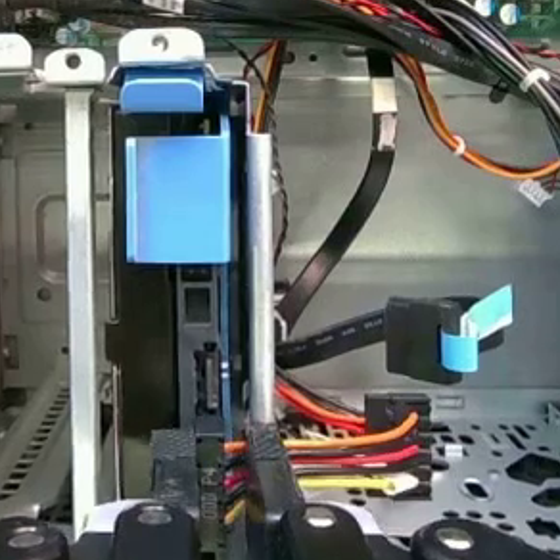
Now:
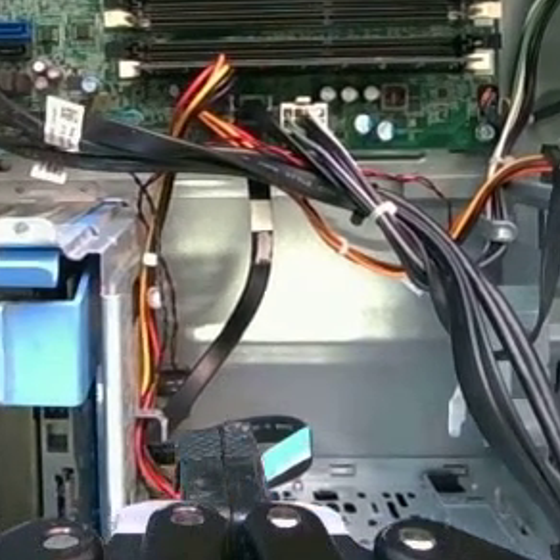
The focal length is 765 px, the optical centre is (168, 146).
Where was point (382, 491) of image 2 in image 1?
[498, 424]
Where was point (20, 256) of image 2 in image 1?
[158, 74]
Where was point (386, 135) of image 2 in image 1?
[510, 19]
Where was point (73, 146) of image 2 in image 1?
[178, 6]
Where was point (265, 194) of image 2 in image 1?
[388, 72]
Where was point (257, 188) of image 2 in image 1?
[380, 65]
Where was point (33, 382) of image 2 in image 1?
[170, 234]
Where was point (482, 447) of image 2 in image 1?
out of view
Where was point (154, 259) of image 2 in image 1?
hidden
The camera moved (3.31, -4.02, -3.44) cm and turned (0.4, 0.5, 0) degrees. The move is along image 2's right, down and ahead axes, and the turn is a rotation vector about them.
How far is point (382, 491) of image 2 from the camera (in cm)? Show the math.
Match in image 1: (498, 424)
Lens distortion: small
Without the rotation = (498, 424) rotated by (-0.4, -0.5, 0) degrees = (491, 429)
Parallax in x = 491 - 382 = 109 px
Pixels from centre = 491 - 168 = 323 px
Depth = (focal length * move right - pixels from centre * move ahead) / parallax = (765 * 3.31 - 323 * (-3.44)) / 109 = (2532.15 - (-1111.12)) / 109 = 3643.27 / 109 = 33.4 cm
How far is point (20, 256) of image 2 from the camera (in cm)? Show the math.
Match in image 1: (158, 74)
Lens distortion: small
Without the rotation = (158, 74) rotated by (-0.4, -0.5, 0) degrees = (151, 79)
Parallax in y = 79 - 256 = -177 px
Pixels from centre = 79 - 146 = -67 px
Depth = (focal length * move down - pixels from centre * move ahead) / parallax = (765 * (-4.02) - (-67) * (-3.44)) / (-177) = (-3075.3 - 230.48) / (-177) = -3305.78 / (-177) = 18.7 cm
